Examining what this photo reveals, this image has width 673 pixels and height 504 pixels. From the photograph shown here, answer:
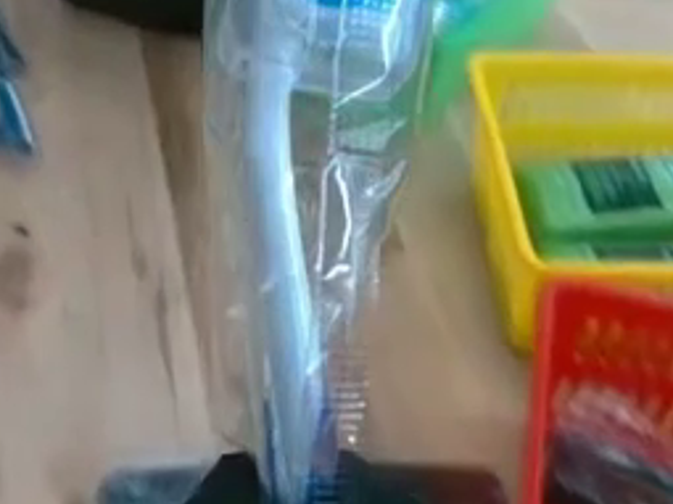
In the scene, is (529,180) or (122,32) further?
(122,32)

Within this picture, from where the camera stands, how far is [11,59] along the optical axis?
1.300 feet

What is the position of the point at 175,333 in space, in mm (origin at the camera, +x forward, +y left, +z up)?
(301, 58, -29)

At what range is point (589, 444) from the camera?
270 millimetres

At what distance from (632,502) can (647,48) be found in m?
0.274

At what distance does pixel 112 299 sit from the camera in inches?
12.15

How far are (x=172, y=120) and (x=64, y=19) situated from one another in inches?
3.83

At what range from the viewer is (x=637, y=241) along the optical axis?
0.335 meters

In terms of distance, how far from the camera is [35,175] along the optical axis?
34.9 centimetres

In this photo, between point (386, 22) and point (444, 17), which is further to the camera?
point (444, 17)

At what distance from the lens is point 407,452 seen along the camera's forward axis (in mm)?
279

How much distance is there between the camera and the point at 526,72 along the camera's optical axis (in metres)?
0.343

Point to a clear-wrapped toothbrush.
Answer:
(286, 178)

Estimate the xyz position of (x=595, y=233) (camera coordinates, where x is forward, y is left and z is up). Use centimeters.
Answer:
(33.0, -9.2, 0.6)

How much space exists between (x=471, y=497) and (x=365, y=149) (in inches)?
7.59

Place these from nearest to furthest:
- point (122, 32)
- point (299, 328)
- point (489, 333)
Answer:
point (299, 328)
point (489, 333)
point (122, 32)

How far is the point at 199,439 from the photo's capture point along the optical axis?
0.272 meters

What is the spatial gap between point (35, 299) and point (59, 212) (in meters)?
0.046
